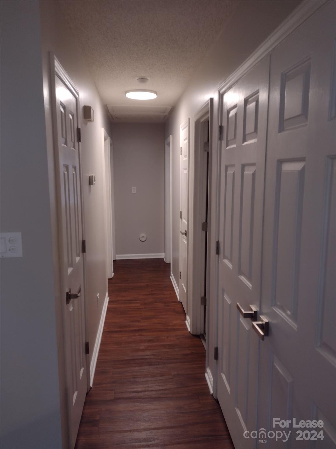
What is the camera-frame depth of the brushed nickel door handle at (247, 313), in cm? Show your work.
Edge pixels: (236, 306), (257, 311)
Physical span across the line of sight ≈ 10.5 cm
Apparent span = √((257 − 236)² + (311 − 306)²) = 22 px
Focal length ≈ 350 px
Distance = focal length × physical span ÷ apparent span = 350 × 10.5 ÷ 22 = 167.0 cm
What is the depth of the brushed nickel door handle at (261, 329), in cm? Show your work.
Edge pixels: (255, 320), (268, 336)
Physical span across the line of sight ≈ 8.3 cm
Apparent span = √((268 − 255)² + (336 − 320)²) = 21 px
Distance = focal length × physical span ÷ apparent span = 350 × 8.3 ÷ 21 = 138.3 cm
